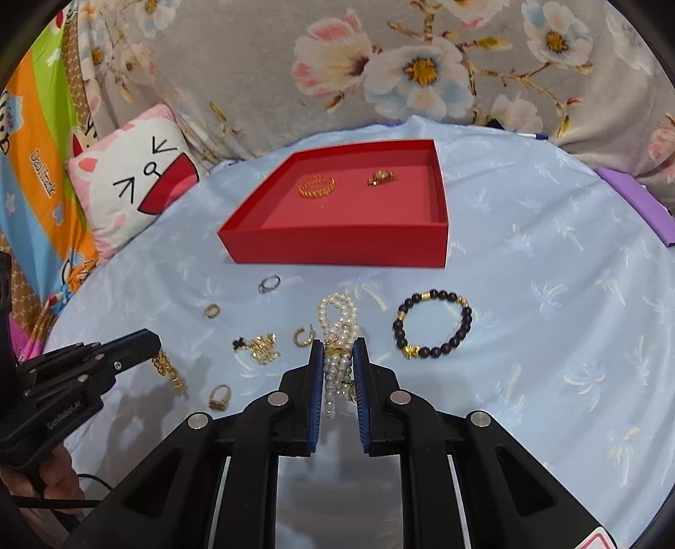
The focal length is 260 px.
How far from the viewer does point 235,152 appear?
1.976 feet

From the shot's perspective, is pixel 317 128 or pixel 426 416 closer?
pixel 426 416

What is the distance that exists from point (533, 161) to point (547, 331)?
33.0 cm

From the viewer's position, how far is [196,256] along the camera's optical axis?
34.3 centimetres

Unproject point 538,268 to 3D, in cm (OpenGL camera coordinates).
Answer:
(19.5, 1.5, -20.2)

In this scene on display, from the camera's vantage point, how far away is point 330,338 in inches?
5.01

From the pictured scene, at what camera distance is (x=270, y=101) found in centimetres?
47.5

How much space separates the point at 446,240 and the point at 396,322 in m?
0.082

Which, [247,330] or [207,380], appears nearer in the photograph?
[207,380]

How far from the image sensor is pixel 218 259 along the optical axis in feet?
1.051

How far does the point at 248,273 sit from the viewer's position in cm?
28.4

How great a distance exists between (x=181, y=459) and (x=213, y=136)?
2.433 feet

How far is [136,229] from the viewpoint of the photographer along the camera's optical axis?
19.01 inches

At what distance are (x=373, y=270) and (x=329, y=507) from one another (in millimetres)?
201

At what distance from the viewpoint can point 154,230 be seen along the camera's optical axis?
480 mm

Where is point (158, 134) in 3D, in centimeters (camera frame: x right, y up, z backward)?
(-46.7, 38.5, -47.2)

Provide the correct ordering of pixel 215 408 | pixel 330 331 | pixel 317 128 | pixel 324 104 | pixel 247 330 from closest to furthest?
pixel 330 331 < pixel 215 408 < pixel 247 330 < pixel 324 104 < pixel 317 128

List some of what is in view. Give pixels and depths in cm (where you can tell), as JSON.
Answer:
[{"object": "light blue cloth", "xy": [548, 338], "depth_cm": 15.4}, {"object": "silver ring", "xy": [268, 283]}, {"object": "purple box", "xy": [636, 202]}, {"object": "gold chain bracelet", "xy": [317, 186]}, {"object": "red tray", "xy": [337, 249], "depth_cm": 24.5}, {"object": "cat cushion", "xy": [135, 186], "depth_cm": 44.6}]
